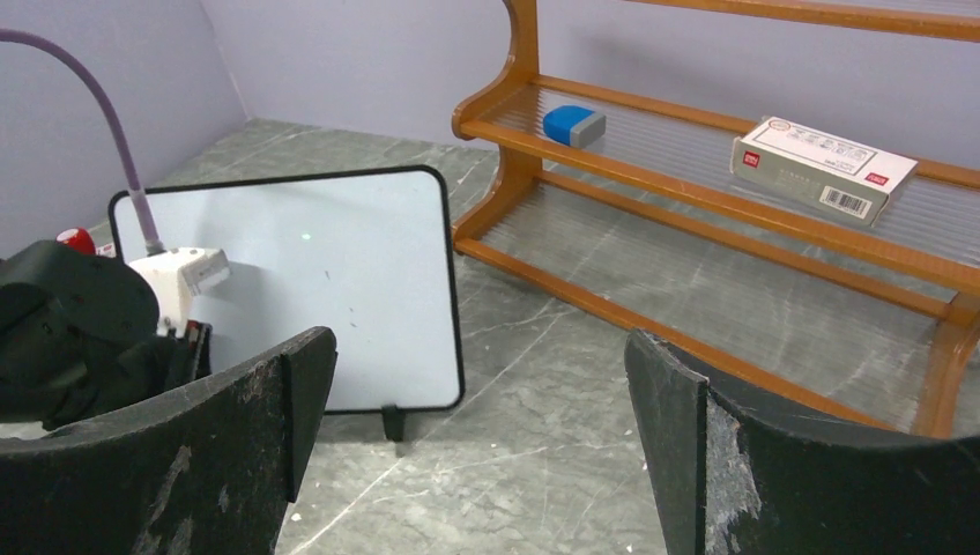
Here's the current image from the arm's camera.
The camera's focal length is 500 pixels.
1. In gripper-forward terms, how far away is the whiteboard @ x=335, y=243 from the tips (inches)?
8.1 in
2. Tell me how far the end effector's fingertips are from the blue eraser. Report lengths in inches.
14.8 in
3. How far does the arm still need to advance before the fingertips are even with the small box @ x=841, y=176 (inches)?
8.2 in
